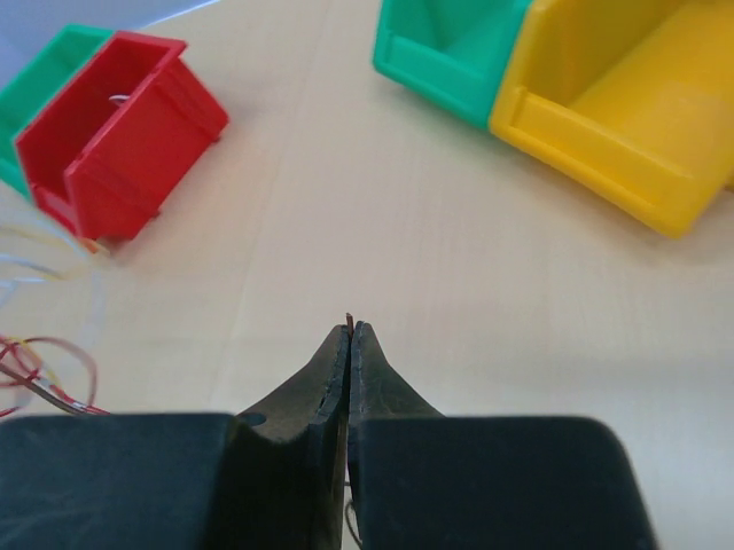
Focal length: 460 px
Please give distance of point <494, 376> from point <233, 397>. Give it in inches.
Roughly 6.2 inches.

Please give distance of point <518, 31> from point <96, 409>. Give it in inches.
Roughly 14.1 inches.

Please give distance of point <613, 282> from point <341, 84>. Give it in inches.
Roughly 10.9 inches.

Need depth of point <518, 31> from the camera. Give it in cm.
23.6 centimetres from the camera.

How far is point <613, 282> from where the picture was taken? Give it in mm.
It's 226 millimetres away.

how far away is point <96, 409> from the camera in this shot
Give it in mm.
Roughly 314 millimetres.

